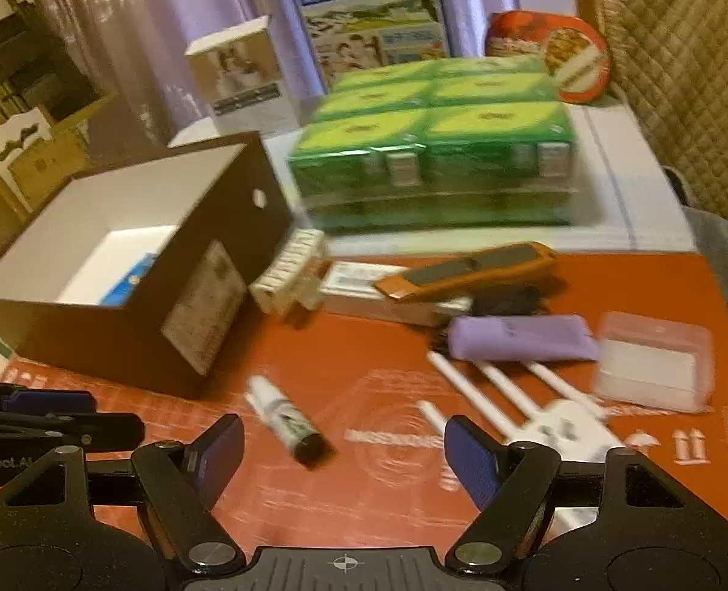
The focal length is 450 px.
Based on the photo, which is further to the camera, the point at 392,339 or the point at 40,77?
the point at 40,77

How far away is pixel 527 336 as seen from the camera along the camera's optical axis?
29.5 centimetres

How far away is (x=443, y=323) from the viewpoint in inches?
13.36

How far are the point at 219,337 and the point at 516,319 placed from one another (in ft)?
0.824

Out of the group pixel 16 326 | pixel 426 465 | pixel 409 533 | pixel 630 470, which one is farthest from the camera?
pixel 16 326

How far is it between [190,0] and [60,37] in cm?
76.0

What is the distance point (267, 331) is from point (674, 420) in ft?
1.124

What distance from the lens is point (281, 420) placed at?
0.302 meters

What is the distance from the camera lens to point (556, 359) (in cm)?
30.0

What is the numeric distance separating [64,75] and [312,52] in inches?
67.32

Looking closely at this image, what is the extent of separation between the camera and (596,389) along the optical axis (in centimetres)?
28.0

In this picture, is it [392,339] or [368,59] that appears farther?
[368,59]

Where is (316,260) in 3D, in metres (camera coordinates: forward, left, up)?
(0.418, 0.043, 0.032)

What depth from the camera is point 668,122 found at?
1.905ft

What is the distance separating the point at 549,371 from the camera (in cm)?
29.3

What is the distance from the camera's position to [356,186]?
41.9cm

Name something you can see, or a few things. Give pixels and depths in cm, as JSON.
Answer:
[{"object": "spray bottle", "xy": [284, 426], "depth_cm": 29.8}]

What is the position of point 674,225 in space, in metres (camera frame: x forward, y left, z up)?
(0.368, -0.306, 0.072)
